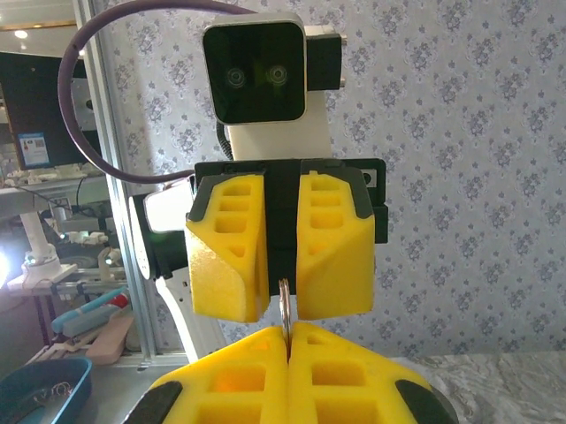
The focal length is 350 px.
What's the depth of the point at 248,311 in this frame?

9.4 cm.

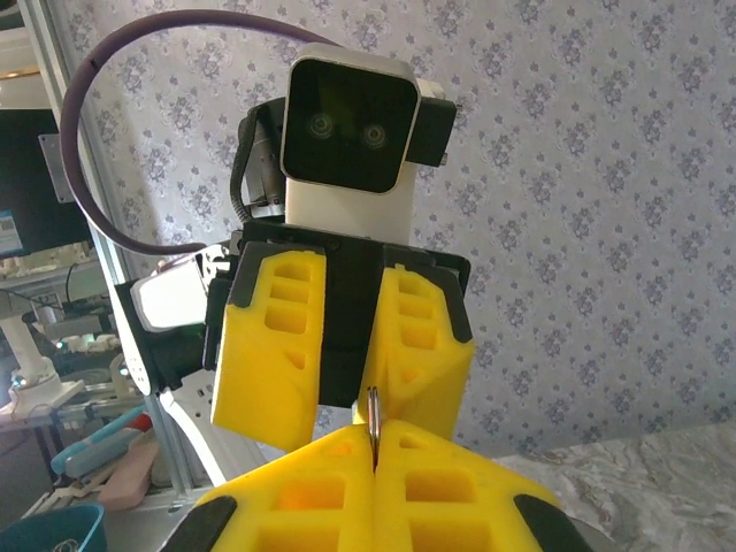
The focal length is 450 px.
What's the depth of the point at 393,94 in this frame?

15.0 cm.

